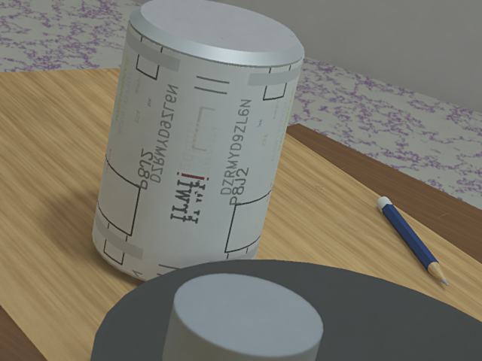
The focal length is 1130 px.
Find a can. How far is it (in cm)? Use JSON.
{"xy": [193, 136], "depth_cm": 44.7}
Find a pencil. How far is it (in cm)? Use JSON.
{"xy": [410, 238], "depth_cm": 56.4}
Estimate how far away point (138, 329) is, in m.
0.411
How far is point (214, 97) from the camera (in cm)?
44.0
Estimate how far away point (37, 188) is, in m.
0.543
